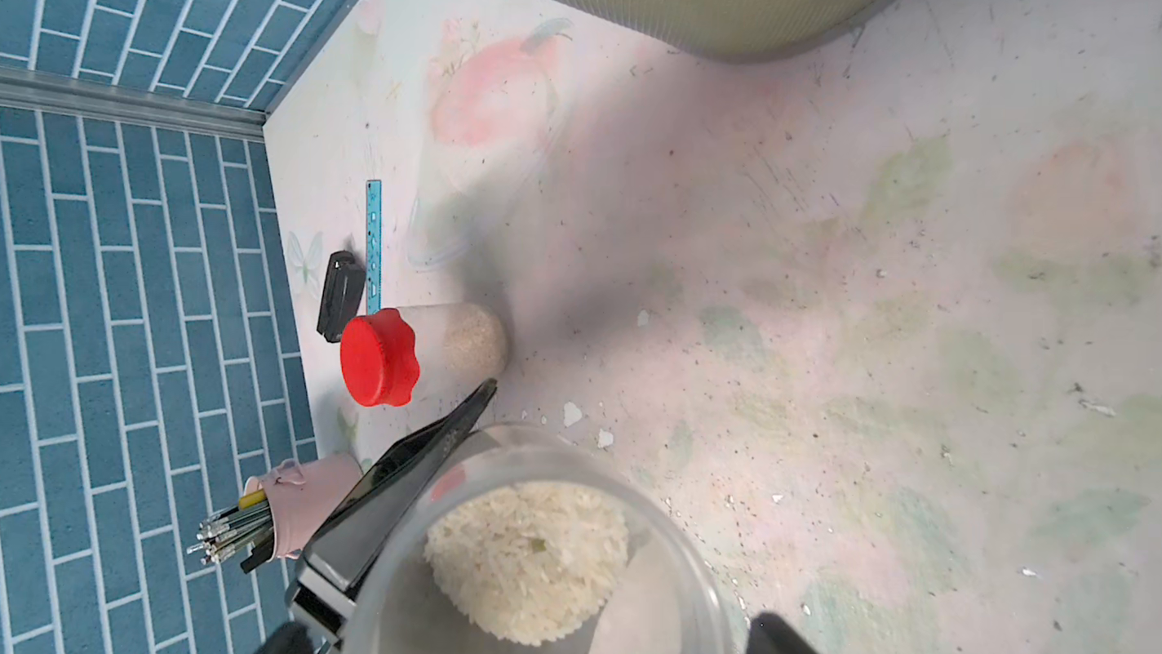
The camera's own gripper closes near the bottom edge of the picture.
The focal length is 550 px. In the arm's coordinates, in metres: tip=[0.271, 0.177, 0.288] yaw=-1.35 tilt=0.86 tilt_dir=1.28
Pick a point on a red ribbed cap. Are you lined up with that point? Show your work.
Red ribbed cap: at (380, 364)
Spot straight below the gripper: (898, 397)
Offset right in the image ≈ -0.291 m
Offset up in the image ≈ -0.002 m
Image right, in the arm's axes = (cos(yaw), sin(yaw)) = (cos(-1.35), sin(-1.35)) = (0.219, -0.976)
Image up, in the arm's axes = (-sin(yaw), cos(yaw)) = (0.976, 0.219)
Move = offset right · image right + offset up · image up = -0.291 · (0.219, -0.976) + (-0.002) · (0.976, 0.219) = (-0.066, 0.284) m
Goal = tip + move = (0.271, 0.177) + (-0.066, 0.284) = (0.205, 0.461) m
Distance to move = √((-0.066)² + 0.284²) = 0.292 m
Lined up (within 0.02 m)? 0.292 ≥ 0.02, so no
